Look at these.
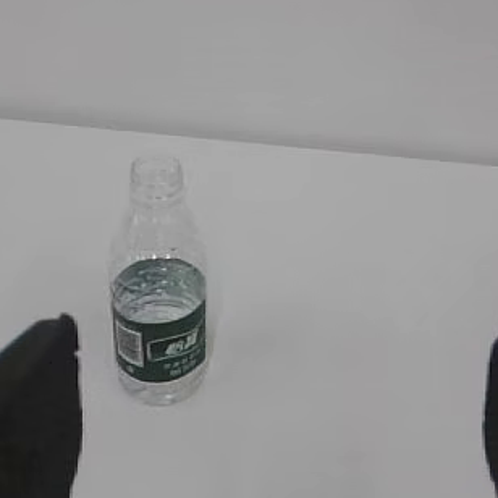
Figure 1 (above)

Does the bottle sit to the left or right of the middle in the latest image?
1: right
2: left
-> 2
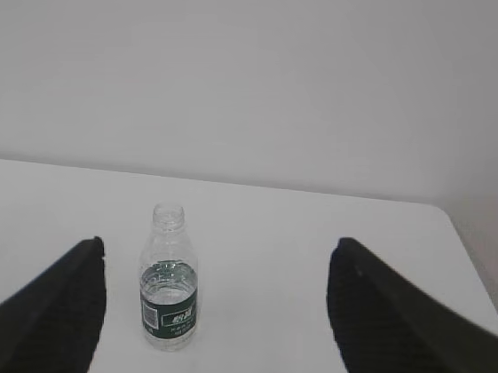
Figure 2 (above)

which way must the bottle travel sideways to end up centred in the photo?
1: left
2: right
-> 2
